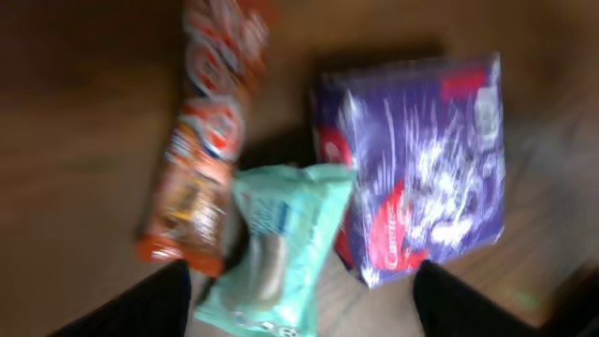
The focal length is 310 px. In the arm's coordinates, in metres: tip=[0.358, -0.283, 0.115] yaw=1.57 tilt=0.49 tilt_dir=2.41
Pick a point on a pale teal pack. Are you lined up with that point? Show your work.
Pale teal pack: pixel (292, 199)
Going straight down, the gripper lands at: (248, 212)
Offset right in the picture ≈ 0.022 m
Offset up in the picture ≈ 0.009 m
Picture right, in the arm's axes = (cos(yaw), sin(yaw)) = (cos(1.57), sin(1.57)) = (0.001, 1.000)
Picture up, in the arm's axes = (-sin(yaw), cos(yaw)) = (-1.000, 0.001)
Move = offset right · picture right + offset up · picture up = 0.022 · (0.001, 1.000) + 0.009 · (-1.000, 0.001) = (-0.009, 0.022) m
New position = tip + move = (0.358, -0.283) + (-0.009, 0.022) = (0.349, -0.261) m
Distance to move = √((-0.009)² + 0.022²) = 0.024 m
Lined up (within 0.02 m)? 0.024 ≥ 0.02, so no
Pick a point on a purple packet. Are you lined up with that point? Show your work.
Purple packet: pixel (408, 118)
Going straight down, the gripper lands at: (248, 212)
Offset right in the picture ≈ 0.084 m
Offset up in the picture ≈ 0.055 m
Picture right, in the arm's axes = (cos(yaw), sin(yaw)) = (cos(1.57), sin(1.57)) = (0.001, 1.000)
Picture up, in the arm's axes = (-sin(yaw), cos(yaw)) = (-1.000, 0.001)
Move = offset right · picture right + offset up · picture up = 0.084 · (0.001, 1.000) + 0.055 · (-1.000, 0.001) = (-0.055, 0.084) m
New position = tip + move = (0.358, -0.283) + (-0.055, 0.084) = (0.303, -0.199) m
Distance to move = √((-0.055)² + 0.084²) = 0.100 m
Lined up (within 0.02 m)? 0.100 ≥ 0.02, so no
